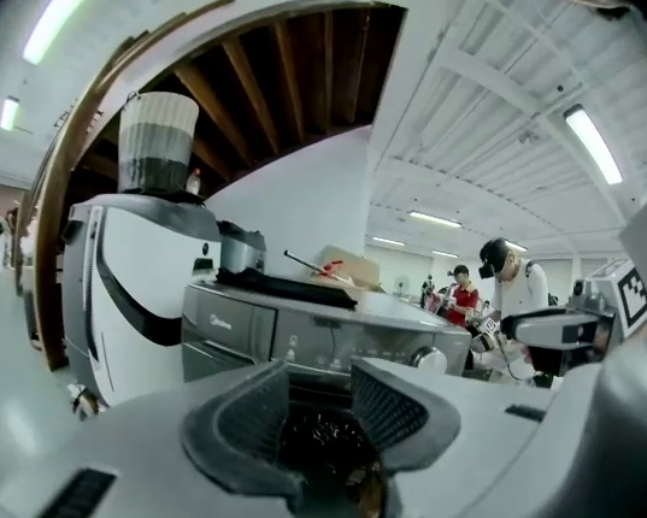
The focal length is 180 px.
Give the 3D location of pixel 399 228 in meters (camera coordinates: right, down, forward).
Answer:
(2.064, -0.859, 4.763)

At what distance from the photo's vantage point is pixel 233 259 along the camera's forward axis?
1195mm

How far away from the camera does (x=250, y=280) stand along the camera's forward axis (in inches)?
16.76

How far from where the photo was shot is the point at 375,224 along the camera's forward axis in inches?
184.97

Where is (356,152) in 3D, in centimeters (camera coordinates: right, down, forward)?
(35.6, -117.4, 185.2)

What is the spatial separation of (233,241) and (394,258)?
4539mm

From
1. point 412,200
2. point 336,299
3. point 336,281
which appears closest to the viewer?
point 336,299

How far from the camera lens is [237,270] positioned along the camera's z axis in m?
1.210

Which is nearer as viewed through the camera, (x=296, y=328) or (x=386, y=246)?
(x=296, y=328)

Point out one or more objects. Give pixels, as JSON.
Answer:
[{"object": "striped cap", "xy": [158, 142]}]

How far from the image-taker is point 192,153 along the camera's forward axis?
1120 millimetres

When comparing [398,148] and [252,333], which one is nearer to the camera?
[252,333]

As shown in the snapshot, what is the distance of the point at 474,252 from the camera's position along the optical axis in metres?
4.802

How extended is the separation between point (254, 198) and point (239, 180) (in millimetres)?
274

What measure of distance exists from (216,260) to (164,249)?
308 mm

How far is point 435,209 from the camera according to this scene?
12.370ft

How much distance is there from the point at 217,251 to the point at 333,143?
1.676 metres

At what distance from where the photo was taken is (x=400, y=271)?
4.904m
